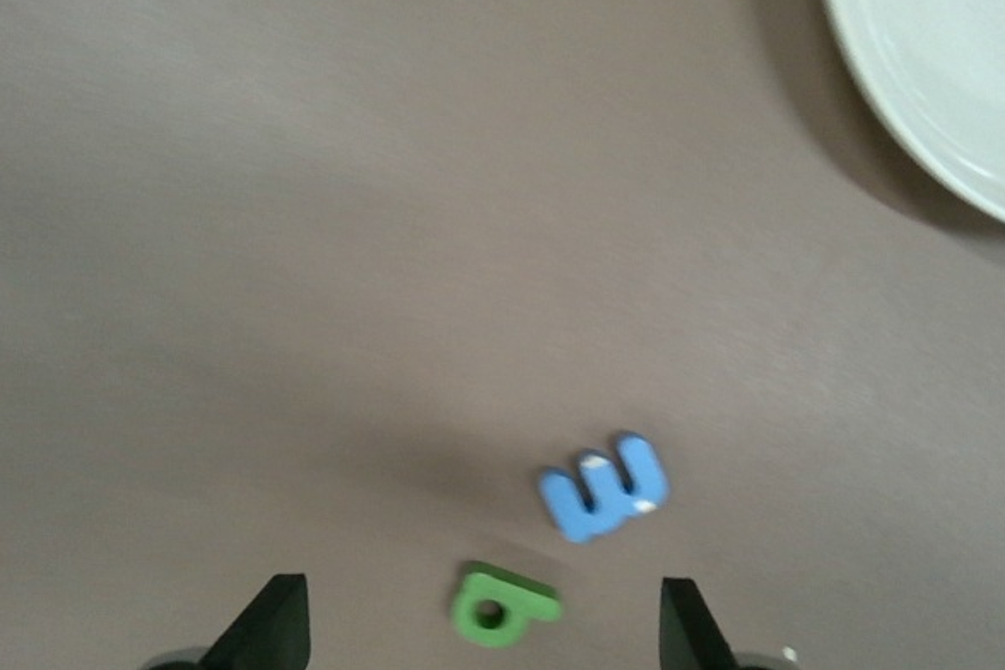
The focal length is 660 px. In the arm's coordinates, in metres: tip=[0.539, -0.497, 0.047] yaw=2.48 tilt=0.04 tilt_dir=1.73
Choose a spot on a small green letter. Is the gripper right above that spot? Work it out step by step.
Small green letter: pixel (505, 605)
Where the gripper would land: (488, 540)
Offset right in the picture ≈ 0.005 m
Offset up in the picture ≈ -0.021 m
Picture right, in the arm's axes = (cos(yaw), sin(yaw)) = (cos(2.48), sin(2.48)) = (-0.789, 0.614)
Picture up, in the arm's axes = (-sin(yaw), cos(yaw)) = (-0.614, -0.789)
Move = offset right × picture right + offset up × picture up = 0.005 × (-0.789, 0.614) + (-0.021) × (-0.614, -0.789) = (0.009, 0.020) m
New position = tip + move = (0.539, -0.497) + (0.009, 0.020) = (0.548, -0.477) m
Distance to move = √(0.009² + 0.020²) = 0.022 m
Lined up (within 0.02 m)? 0.022 ≥ 0.02, so no
